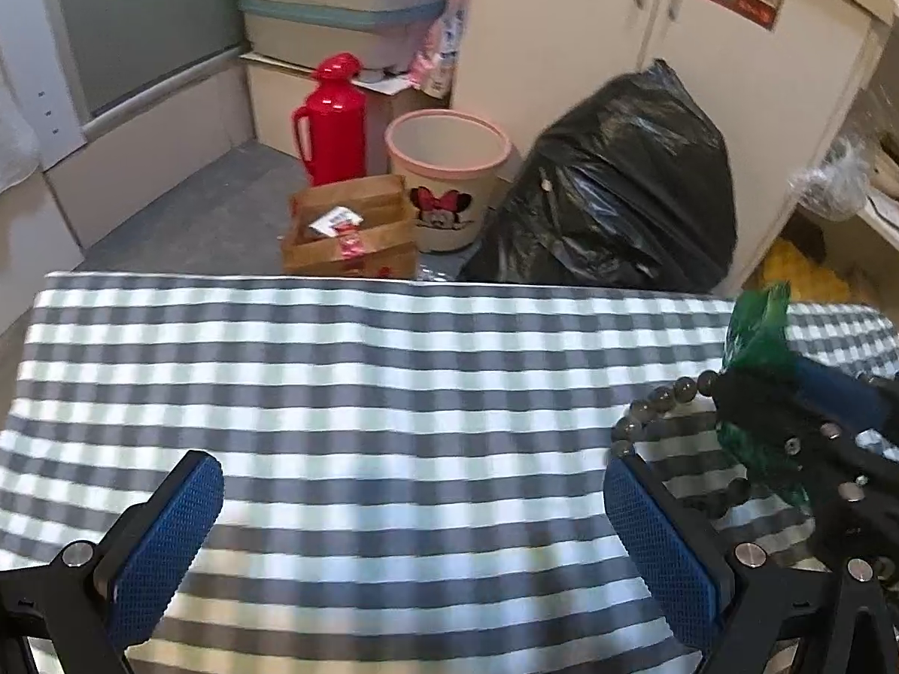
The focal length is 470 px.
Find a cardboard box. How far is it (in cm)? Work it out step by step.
Location: (382, 248)
Endpoints: (290, 227), (414, 227)
Apparent size = 414 - 290 = 124 px
True size ~ 17.9 cm
Depth = focal length * true size / apparent size = 470 * 17.9 / 124 = 67.8 cm
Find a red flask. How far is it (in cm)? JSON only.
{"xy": [336, 153], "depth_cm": 85.1}
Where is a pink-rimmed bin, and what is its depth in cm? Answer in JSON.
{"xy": [461, 170], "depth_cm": 76.5}
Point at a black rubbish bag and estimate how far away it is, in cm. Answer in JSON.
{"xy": [620, 197], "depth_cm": 63.8}
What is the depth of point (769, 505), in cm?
15.5
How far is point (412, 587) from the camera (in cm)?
13.8
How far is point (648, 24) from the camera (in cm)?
55.1
